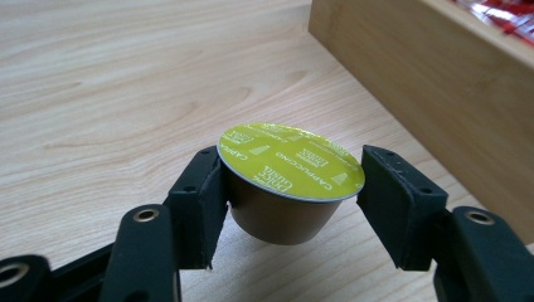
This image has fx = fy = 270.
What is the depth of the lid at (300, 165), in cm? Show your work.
Real size ≈ 4.8 cm
Edges: (219, 138), (362, 186)
Size in pixels = √((362 - 219)² + (186 - 138)²) = 151 px
Depth = focal length × real size / size in pixels = 270 × 4.8 / 151 = 8.6 cm
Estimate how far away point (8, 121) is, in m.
0.19
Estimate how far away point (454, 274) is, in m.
0.06
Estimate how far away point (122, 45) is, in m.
0.24
